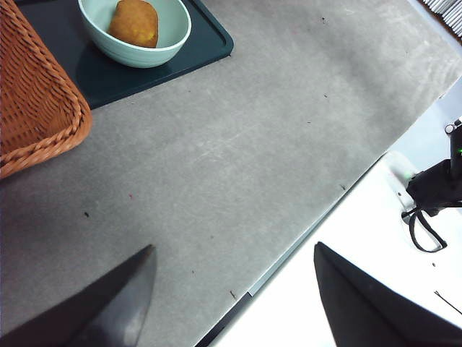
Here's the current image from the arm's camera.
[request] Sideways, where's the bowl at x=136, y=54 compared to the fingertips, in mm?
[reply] 107 mm left.
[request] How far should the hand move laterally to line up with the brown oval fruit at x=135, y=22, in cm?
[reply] 11.3 cm left.
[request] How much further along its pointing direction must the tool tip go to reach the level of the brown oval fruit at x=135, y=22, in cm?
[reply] 29.5 cm.
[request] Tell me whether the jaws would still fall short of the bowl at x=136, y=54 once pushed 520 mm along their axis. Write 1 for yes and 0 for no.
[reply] 0
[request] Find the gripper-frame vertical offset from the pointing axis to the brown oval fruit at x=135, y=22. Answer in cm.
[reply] 10.1 cm up.
